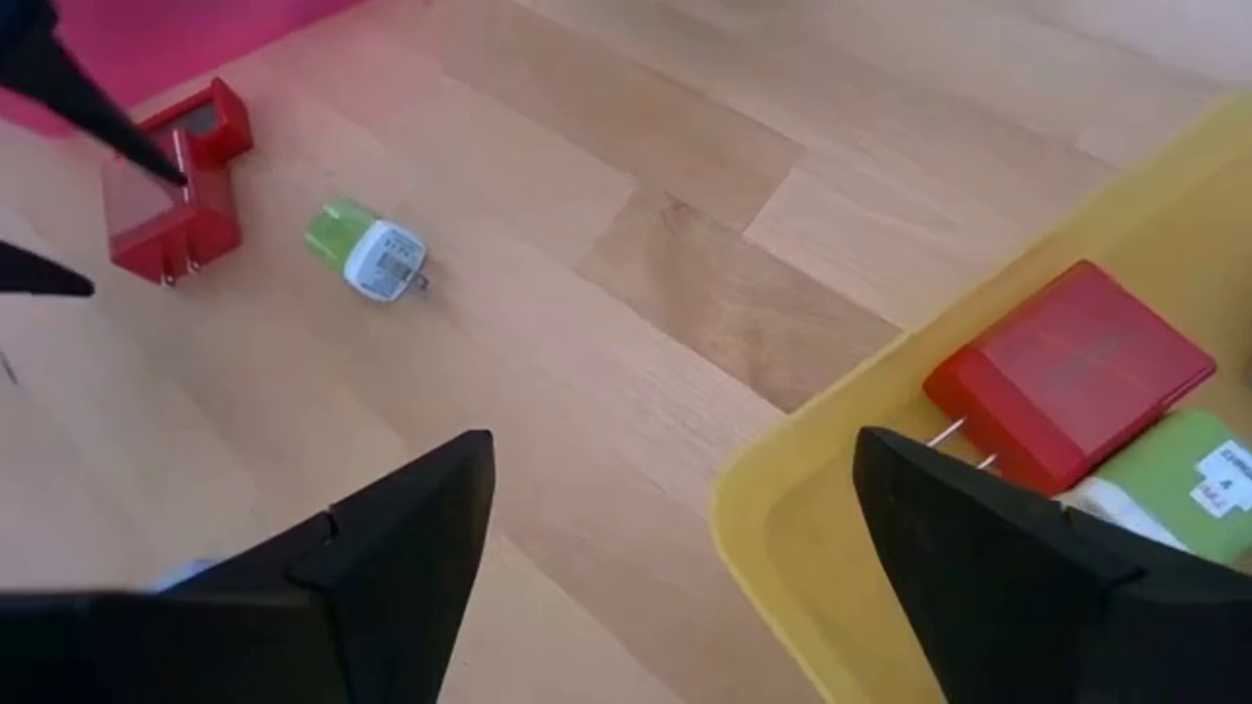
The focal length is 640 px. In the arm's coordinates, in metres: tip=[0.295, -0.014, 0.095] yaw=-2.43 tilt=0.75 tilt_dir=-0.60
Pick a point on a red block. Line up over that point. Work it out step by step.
Red block: at (1071, 374)
Where the gripper would land: (733, 522)
Gap right in the picture ≈ 0.097 m
Gap up in the picture ≈ 0.034 m
Picture right, in the arm's axes = (cos(yaw), sin(yaw)) = (cos(-2.43), sin(-2.43)) = (-0.757, -0.653)
Picture up, in the arm's axes = (-sin(yaw), cos(yaw)) = (0.653, -0.757)
Move = gap right × picture right + gap up × picture up = 0.097 × (-0.757, -0.653) + 0.034 × (0.653, -0.757) = (-0.051, -0.089) m
New position = tip + move = (0.295, -0.014) + (-0.051, -0.089) = (0.244, -0.103) m
Distance to move = √((-0.051)² + (-0.089)²) = 0.103 m
Lined up before moving (within 0.02 m)? 0.103 ≥ 0.02, so no
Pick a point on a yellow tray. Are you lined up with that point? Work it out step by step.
Yellow tray: at (1162, 227)
Where the gripper would land: (733, 522)
Gap right in the picture ≈ 0.148 m
Gap up in the picture ≈ 0.093 m
Picture right, in the arm's axes = (cos(yaw), sin(yaw)) = (cos(-2.43), sin(-2.43)) = (-0.757, -0.653)
Picture up, in the arm's axes = (-sin(yaw), cos(yaw)) = (0.653, -0.757)
Move = gap right × picture right + gap up × picture up = 0.148 × (-0.757, -0.653) + 0.093 × (0.653, -0.757) = (-0.051, -0.167) m
New position = tip + move = (0.295, -0.014) + (-0.051, -0.167) = (0.244, -0.181) m
Distance to move = √((-0.051)² + (-0.167)²) = 0.175 m
Lined up (within 0.02 m)? 0.175 ≥ 0.02, so no
